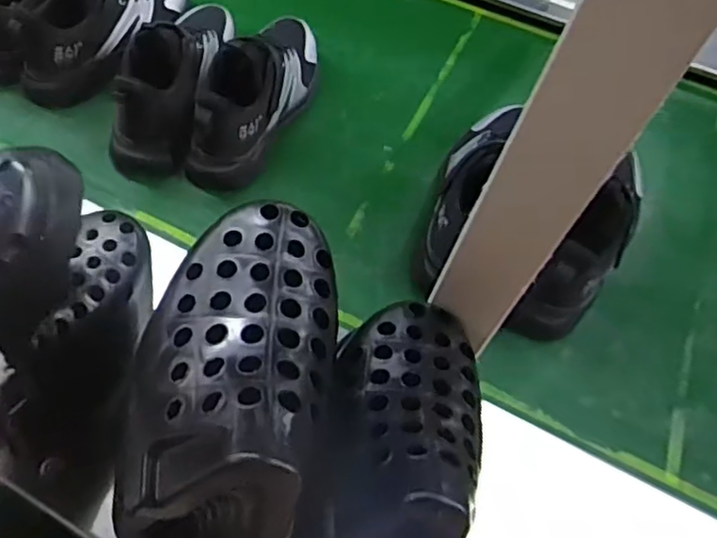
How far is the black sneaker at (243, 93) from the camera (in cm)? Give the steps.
Edge pixels: (301, 20), (191, 183)
Real span parallel to the image plane ~ 22.2 cm
Apparent span = sqrt((301 - 191)**2 + (183 - 20)**2) = 197 px
Focal length ~ 630 px
Depth = focal length * real span / apparent span = 630 * 22.2 / 197 = 71.0 cm
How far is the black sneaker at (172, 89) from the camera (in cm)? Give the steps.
Edge pixels: (195, 6), (128, 177)
Real span parallel to the image plane ~ 20.9 cm
Apparent span = sqrt((195 - 128)**2 + (177 - 6)**2) = 184 px
Depth = focal length * real span / apparent span = 630 * 20.9 / 184 = 71.6 cm
